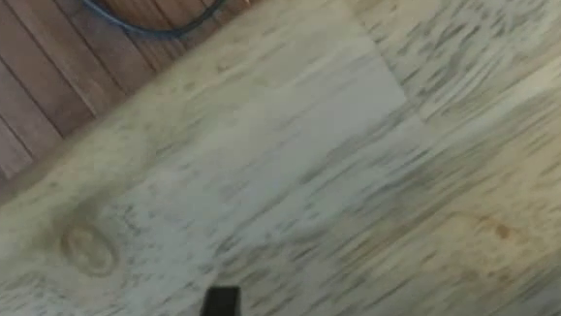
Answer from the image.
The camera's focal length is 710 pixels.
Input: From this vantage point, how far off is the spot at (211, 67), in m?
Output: The spot at (211, 67) sits about 0.172 metres away.
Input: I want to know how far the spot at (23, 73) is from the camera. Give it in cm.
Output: Maybe 115.3 centimetres.
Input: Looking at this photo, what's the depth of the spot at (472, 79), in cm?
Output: It's 17.1 centimetres away.
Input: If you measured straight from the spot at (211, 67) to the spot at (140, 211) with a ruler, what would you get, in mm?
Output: I'd say 40 millimetres.
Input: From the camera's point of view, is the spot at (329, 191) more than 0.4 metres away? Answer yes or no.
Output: No.
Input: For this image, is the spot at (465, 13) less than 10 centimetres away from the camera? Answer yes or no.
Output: No.
